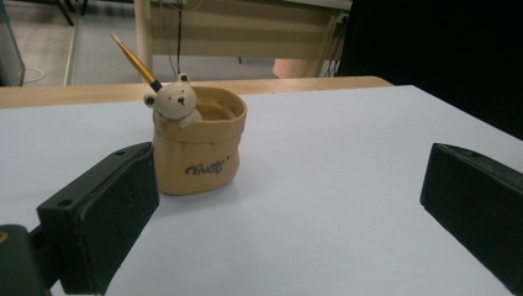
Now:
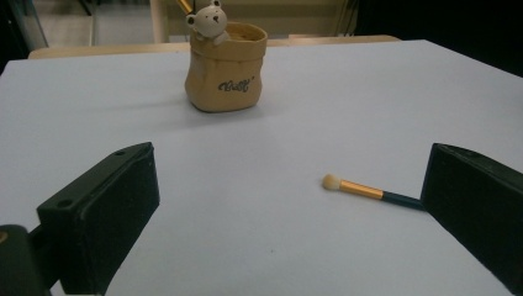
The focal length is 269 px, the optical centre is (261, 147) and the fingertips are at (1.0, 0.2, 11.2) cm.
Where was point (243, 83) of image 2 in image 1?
[216, 164]
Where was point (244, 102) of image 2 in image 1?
[218, 183]
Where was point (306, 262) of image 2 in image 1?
out of view
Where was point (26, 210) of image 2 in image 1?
out of view
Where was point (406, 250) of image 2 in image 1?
out of view
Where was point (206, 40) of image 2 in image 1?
[170, 121]
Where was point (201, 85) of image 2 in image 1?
[165, 169]
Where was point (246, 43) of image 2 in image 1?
[219, 124]
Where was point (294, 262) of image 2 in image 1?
out of view
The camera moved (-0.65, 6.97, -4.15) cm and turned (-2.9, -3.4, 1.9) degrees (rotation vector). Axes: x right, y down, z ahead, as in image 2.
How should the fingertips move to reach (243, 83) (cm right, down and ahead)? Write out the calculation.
Match in image 1: (216, 164)
Lens distortion: small
Corrected for the turn = (216, 164) rotated by (2.9, 3.4, -1.9) degrees = (233, 151)
Parallax in y = 151 - 83 = 68 px
Pixels from centre = 151 - 147 = 4 px
Depth = (focal length * move down - pixels from centre * move ahead) / parallax = (269 * 6.97 - 4 * (-4.15)) / 68 = (1874.93 - (-16.6)) / 68 = 1891.53 / 68 = 27.8 cm
Right of the camera = (x - centre x) * depth / focal length = (243 - 261) * 27.8 / 269 = -1.9 cm
Down from the camera = (y - centre y) * depth / focal length = (83 - 147) * 27.8 / 269 = -6.6 cm
Offset = (right, down, depth) - fingertips = (-1.9, -6.6, 27.8) - (1.0, 0.2, 11.2) = (-2.9, -6.8, 16.6) cm
Between the fingers? no
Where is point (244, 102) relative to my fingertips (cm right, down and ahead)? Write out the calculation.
Match in image 1: (218, 183)
Lens distortion: small
Corrected for the turn = (218, 183) rotated by (2.9, 3.4, -1.9) degrees = (235, 170)
Parallax in y = 170 - 102 = 68 px
Pixels from centre = 170 - 147 = 23 px
Depth = (focal length * move down - pixels from centre * move ahead) / parallax = (269 * 6.97 - 23 * (-4.15)) / 68 = (1874.93 - (-95.45)) / 68 = 1970.38 / 68 = 29.0 cm
Right of the camera = (x - centre x) * depth / focal length = (244 - 261) * 29.0 / 269 = -1.8 cm
Down from the camera = (y - centre y) * depth / focal length = (102 - 147) * 29.0 / 269 = -4.9 cm
Offset = (right, down, depth) - fingertips = (-1.8, -4.9, 29.0) - (1.0, 0.2, 11.2) = (-2.8, -5.1, 17.8) cm
Between the fingers? no
